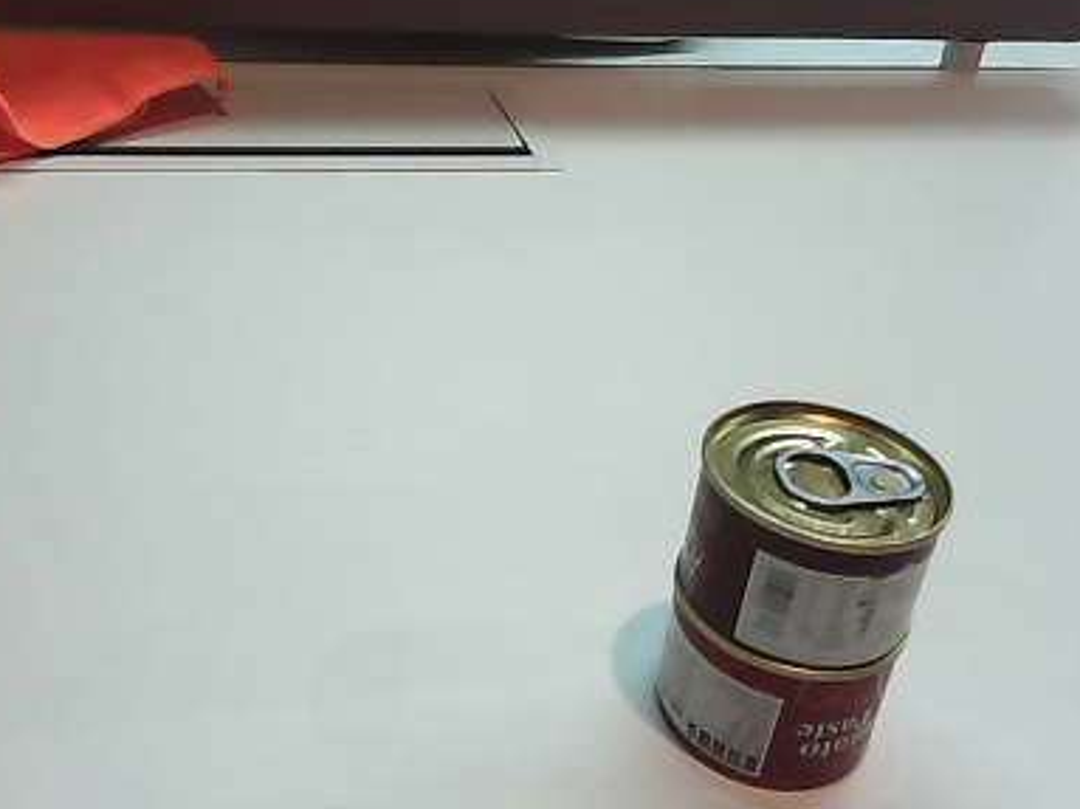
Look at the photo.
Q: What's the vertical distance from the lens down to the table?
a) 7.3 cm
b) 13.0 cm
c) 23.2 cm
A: c) 23.2 cm
